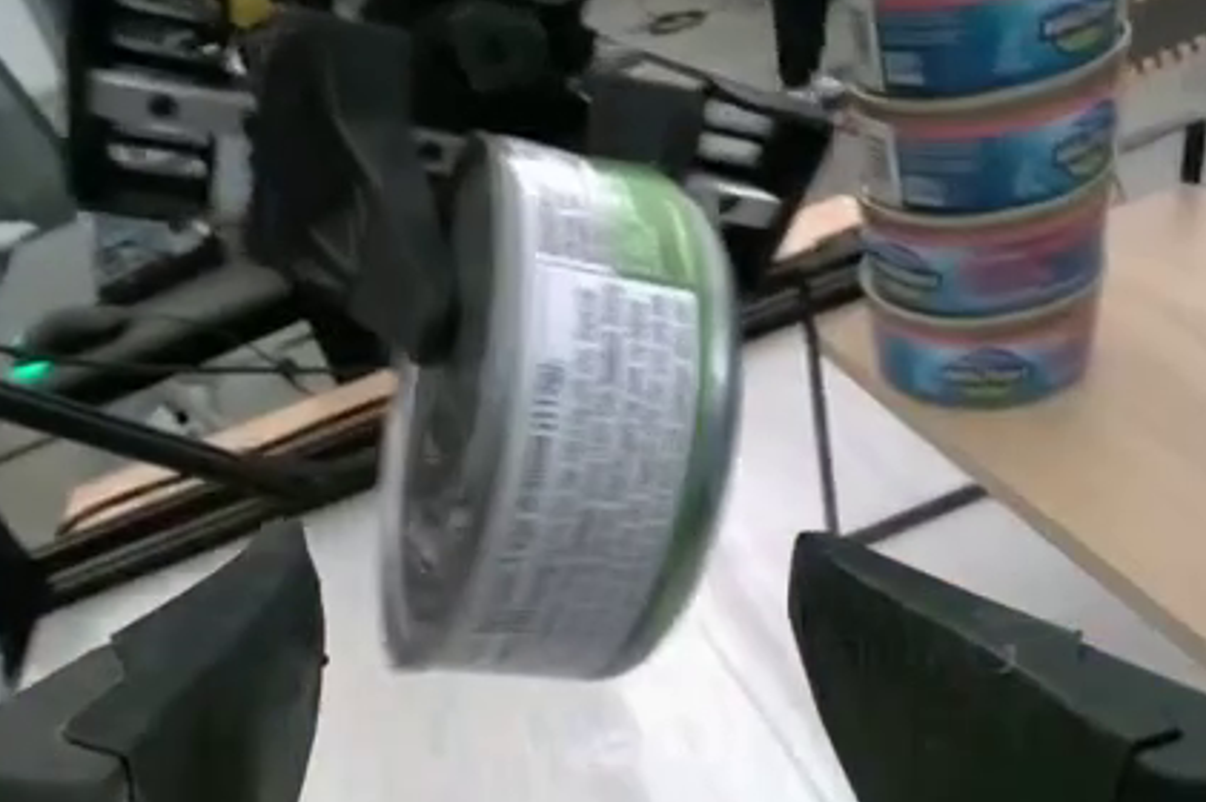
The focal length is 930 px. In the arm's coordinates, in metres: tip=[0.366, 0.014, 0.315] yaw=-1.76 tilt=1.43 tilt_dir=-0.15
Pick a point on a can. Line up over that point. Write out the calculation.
Can: at (568, 431)
Where the gripper would land: below the image
Offset right in the image: about 0.003 m
Offset up in the image: about 0.020 m
Image right, in the arm's axes = (cos(yaw), sin(yaw)) = (cos(-1.76), sin(-1.76)) = (-0.188, -0.982)
Image up, in the arm's axes = (-sin(yaw), cos(yaw)) = (0.982, -0.188)
Move = offset right * image right + offset up * image up = 0.003 * (-0.188, -0.982) + 0.020 * (0.982, -0.188) = (0.019, -0.007) m
New position = tip + move = (0.366, 0.014) + (0.019, -0.007) = (0.385, 0.007) m
Distance to move = sqrt(0.019^2 + (-0.007)^2) = 0.02025 m
Lined up to begin with (within 0.02 m)? 0.02025 >= 0.02, so no
